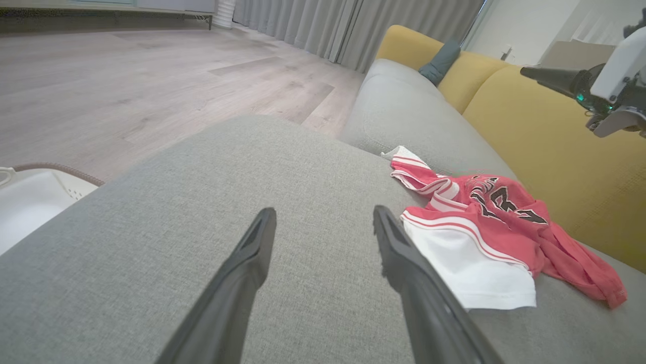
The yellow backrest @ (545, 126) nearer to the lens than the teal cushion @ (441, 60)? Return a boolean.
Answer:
True
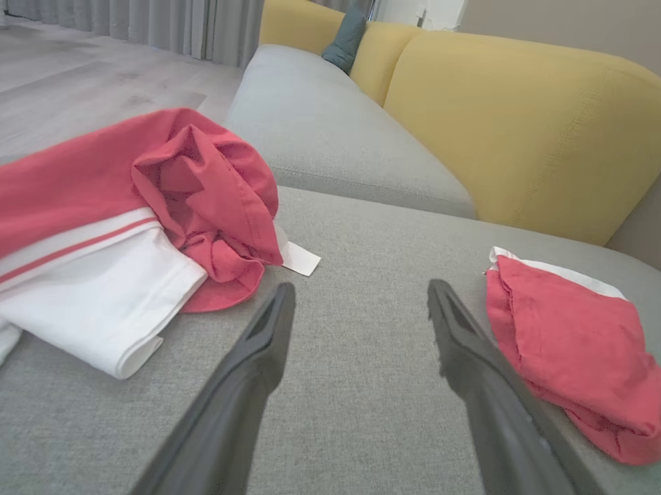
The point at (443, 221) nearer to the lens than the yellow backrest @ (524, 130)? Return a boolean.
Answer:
True
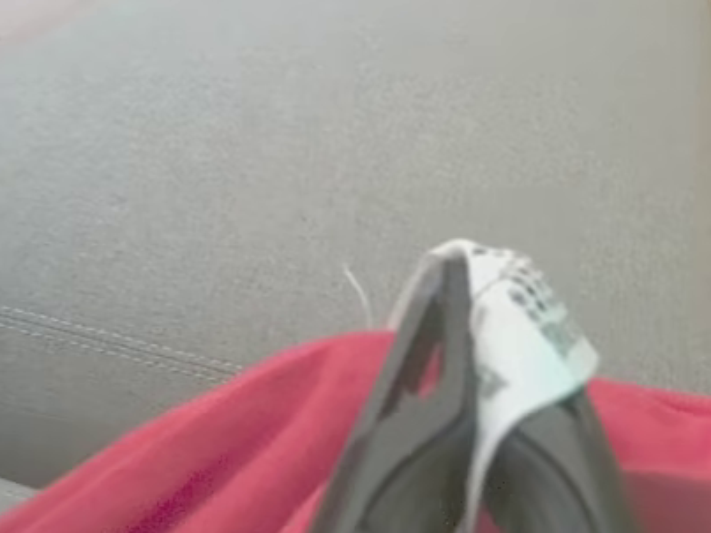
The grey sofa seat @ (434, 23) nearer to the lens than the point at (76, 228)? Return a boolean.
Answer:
False
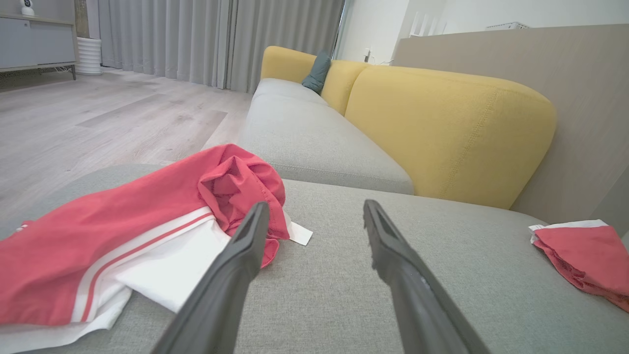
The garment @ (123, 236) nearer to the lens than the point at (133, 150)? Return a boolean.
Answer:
True
